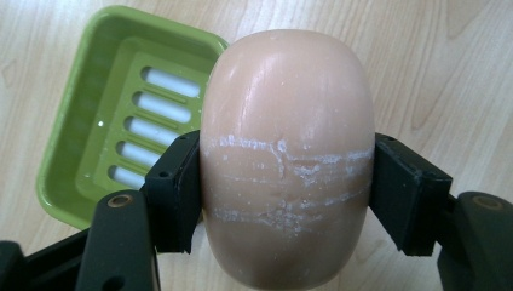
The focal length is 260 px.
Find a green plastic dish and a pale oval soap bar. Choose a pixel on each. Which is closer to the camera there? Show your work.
Green plastic dish: at (147, 57), depth ≈ 17.1 cm
Pale oval soap bar: at (287, 136), depth ≈ 6.8 cm
Comparison: 6.8 < 17.1
Closer: pale oval soap bar
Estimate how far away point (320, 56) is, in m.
0.073
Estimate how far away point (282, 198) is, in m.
0.071
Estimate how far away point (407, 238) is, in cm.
7.0
